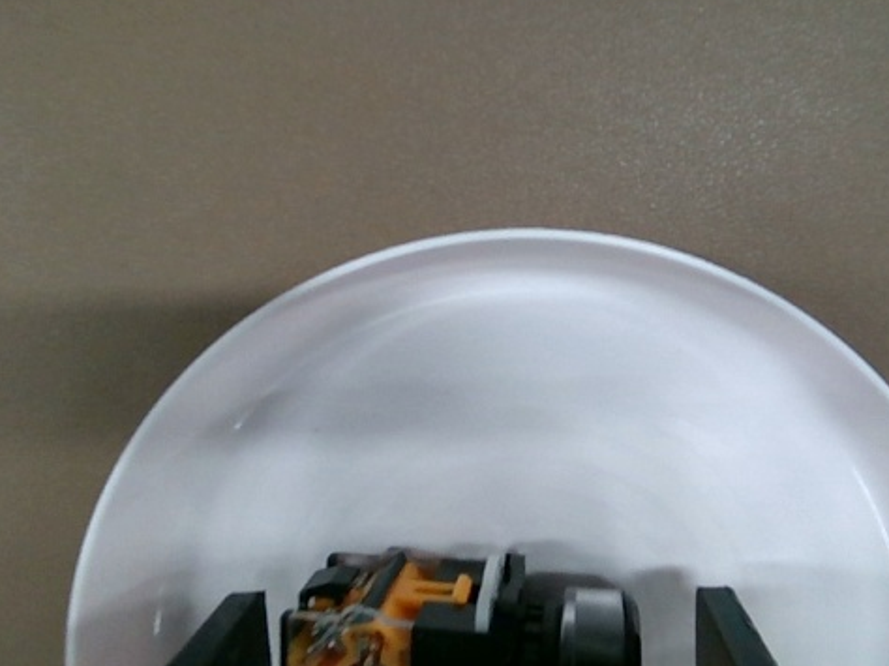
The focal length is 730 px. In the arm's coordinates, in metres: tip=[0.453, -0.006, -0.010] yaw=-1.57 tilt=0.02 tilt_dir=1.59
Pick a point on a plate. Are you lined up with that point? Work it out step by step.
Plate: at (589, 402)
Going straight down, the gripper lands at: (481, 603)
Offset right in the picture ≈ 0.024 m
Offset up in the picture ≈ 0.047 m
Picture right, in the arm's axes = (cos(yaw), sin(yaw)) = (cos(-1.57), sin(-1.57)) = (0.001, -1.000)
Picture up, in the arm's axes = (-sin(yaw), cos(yaw)) = (1.000, 0.001)
Move = offset right × picture right + offset up × picture up = 0.024 × (0.001, -1.000) + 0.047 × (1.000, 0.001) = (0.047, -0.024) m
New position = tip + move = (0.453, -0.006) + (0.047, -0.024) = (0.500, -0.030) m
Length of the move = √(0.047² + (-0.024)²) = 0.053 m
Lined up (within 0.02 m)? 0.053 ≥ 0.02, so no
